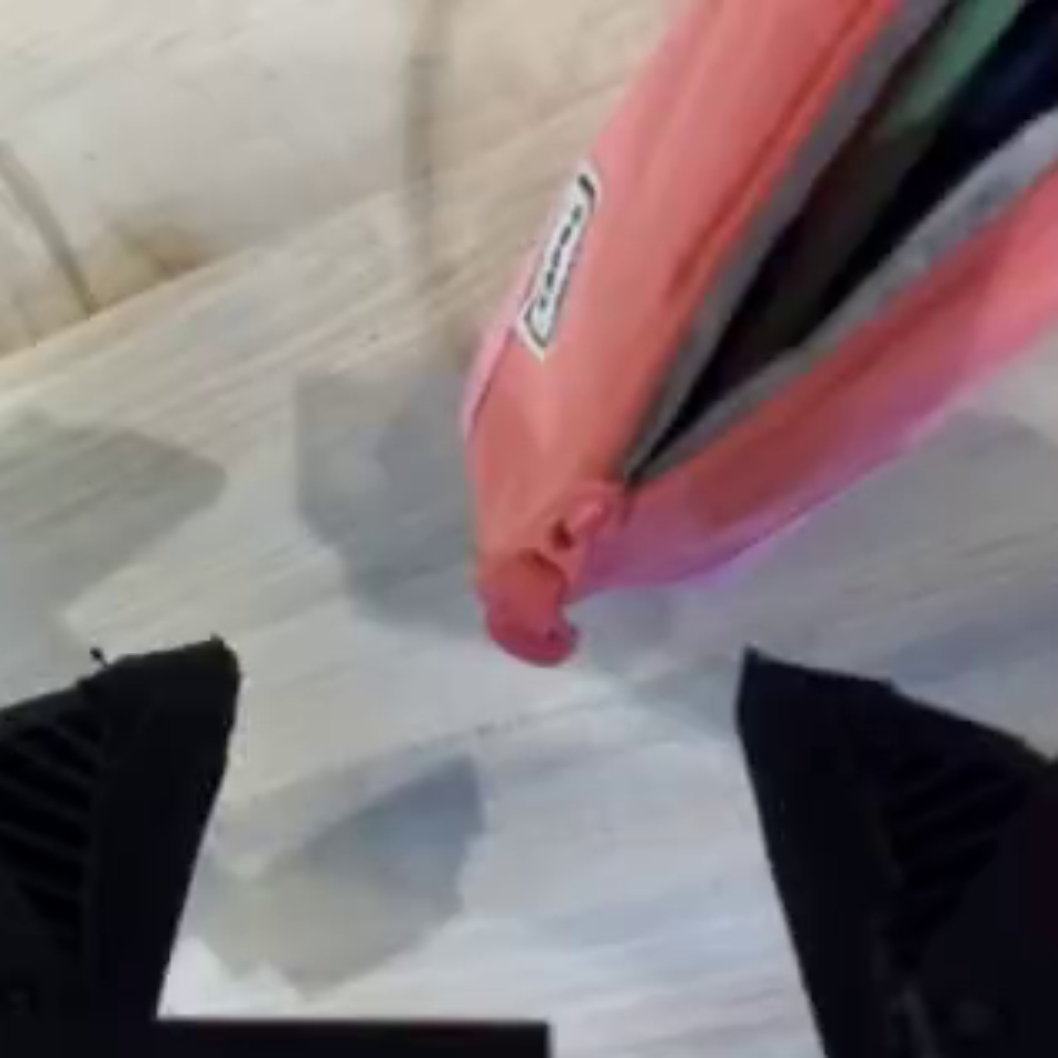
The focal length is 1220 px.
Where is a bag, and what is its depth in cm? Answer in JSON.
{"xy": [882, 171], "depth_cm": 18.4}
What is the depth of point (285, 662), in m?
0.334
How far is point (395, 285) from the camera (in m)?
0.287
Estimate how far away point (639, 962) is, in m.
0.350
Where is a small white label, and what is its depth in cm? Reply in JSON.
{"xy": [572, 221], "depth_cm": 23.3}
